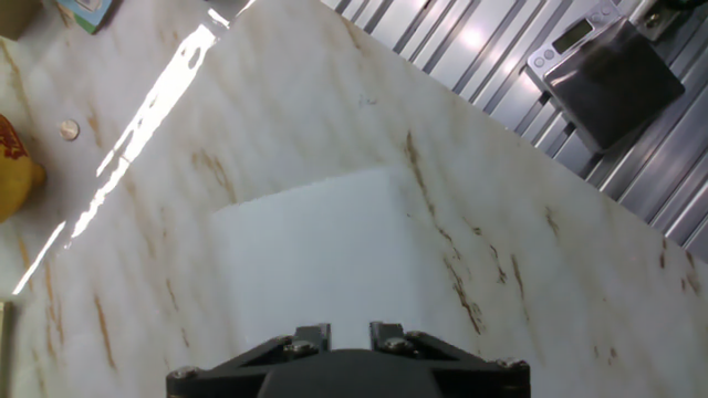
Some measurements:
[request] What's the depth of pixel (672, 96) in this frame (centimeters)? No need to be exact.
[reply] I'd estimate 50 cm.
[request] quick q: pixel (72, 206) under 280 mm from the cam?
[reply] no
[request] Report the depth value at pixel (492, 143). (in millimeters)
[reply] Close to 535 mm.
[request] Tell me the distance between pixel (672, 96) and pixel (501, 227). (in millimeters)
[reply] It's about 210 mm.
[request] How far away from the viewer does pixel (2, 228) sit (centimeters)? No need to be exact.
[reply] That's 61 cm.
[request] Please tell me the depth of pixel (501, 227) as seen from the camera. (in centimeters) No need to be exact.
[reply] Estimated at 53 cm.
